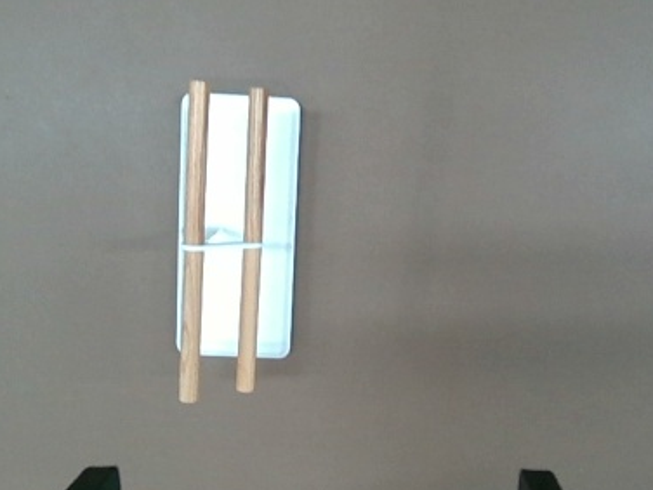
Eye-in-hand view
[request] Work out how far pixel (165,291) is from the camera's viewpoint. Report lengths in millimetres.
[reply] 638
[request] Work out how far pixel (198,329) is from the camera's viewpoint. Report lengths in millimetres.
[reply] 519
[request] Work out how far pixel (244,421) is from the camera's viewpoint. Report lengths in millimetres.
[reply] 652
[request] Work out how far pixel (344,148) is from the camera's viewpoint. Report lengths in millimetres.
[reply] 627
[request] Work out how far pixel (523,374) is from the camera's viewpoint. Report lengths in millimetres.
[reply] 652
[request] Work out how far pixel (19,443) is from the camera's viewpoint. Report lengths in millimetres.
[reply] 651
